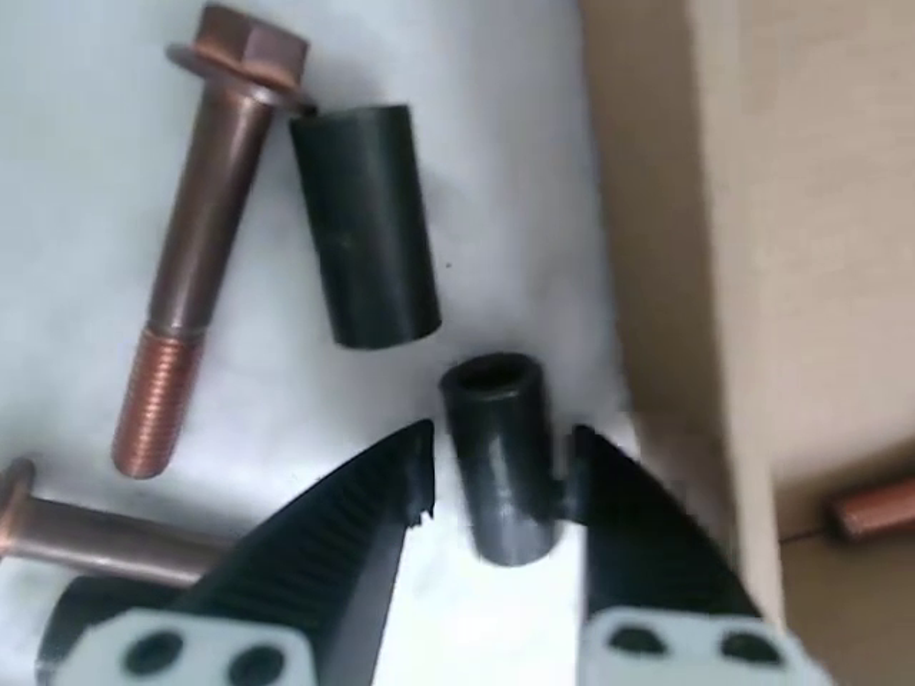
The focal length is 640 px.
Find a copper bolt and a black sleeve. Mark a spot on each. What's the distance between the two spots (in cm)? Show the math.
Copper bolt: pixel (209, 229), depth ~ 9.5 cm
Black sleeve: pixel (495, 428), depth ~ 11.2 cm
Difference across the image ~ 5.3 cm
Depth difference = 11.2 - 9.5 = 1.7 cm
Straight-line distance = sqrt(difference across the image**2 + depth difference**2) = sqrt(5.3**2 + 1.7**2) = 5.6 cm
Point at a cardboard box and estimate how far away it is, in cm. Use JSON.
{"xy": [714, 215], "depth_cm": 7.9}
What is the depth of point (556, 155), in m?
0.108
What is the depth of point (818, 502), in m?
0.141
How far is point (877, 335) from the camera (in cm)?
13.0
